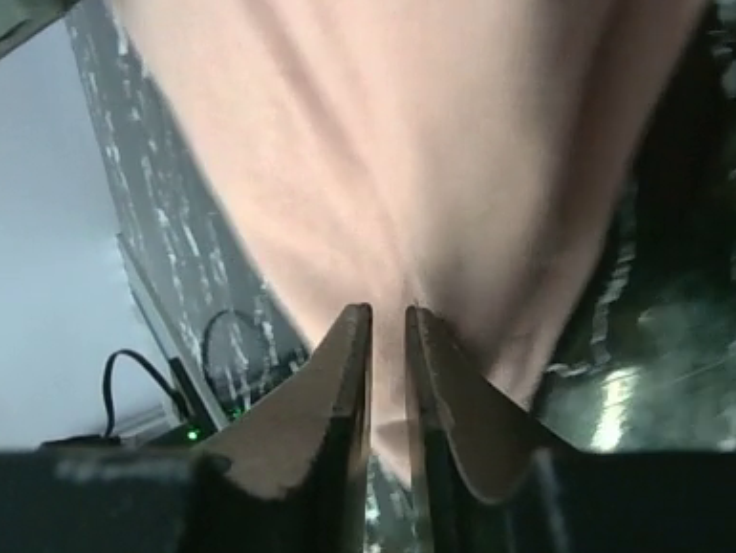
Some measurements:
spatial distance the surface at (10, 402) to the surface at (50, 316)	0.131 metres
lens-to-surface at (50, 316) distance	0.893 metres
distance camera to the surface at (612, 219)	0.129 metres
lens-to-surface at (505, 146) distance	0.121 metres
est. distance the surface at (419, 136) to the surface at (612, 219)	0.038 metres
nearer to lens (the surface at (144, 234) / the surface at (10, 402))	the surface at (144, 234)
